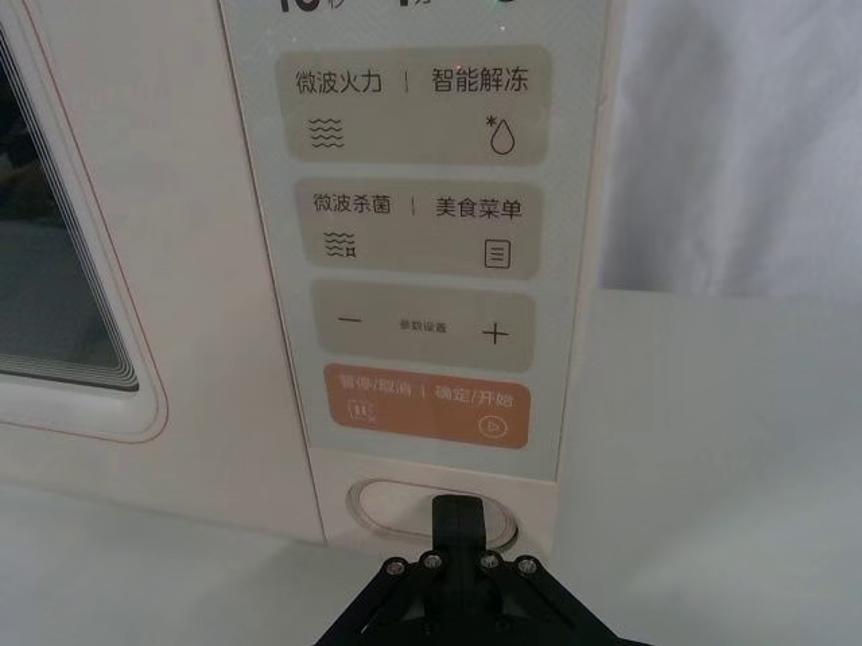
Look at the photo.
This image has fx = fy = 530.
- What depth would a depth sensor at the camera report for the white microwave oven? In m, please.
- 0.136 m
